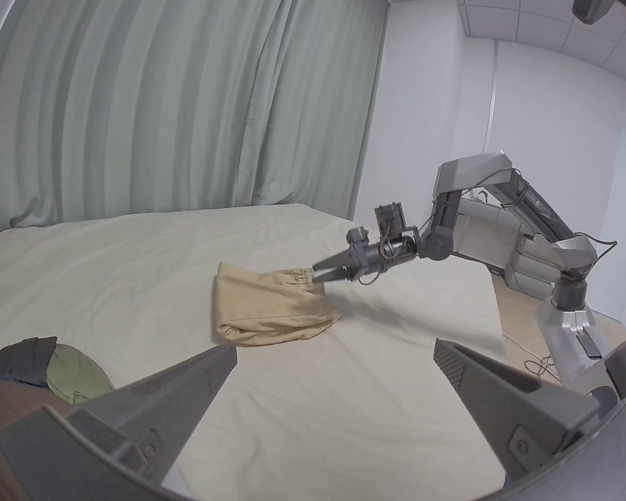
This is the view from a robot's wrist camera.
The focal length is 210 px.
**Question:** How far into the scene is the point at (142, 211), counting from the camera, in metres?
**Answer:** roughly 0.931 m

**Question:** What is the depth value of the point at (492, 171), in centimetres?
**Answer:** roughly 28.5 cm

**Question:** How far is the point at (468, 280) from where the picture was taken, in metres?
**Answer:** roughly 0.738 m

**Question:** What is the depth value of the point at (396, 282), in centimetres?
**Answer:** roughly 64.7 cm

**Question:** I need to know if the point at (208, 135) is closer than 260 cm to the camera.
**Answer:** yes

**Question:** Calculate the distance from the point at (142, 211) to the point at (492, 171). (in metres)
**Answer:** roughly 1.369 m

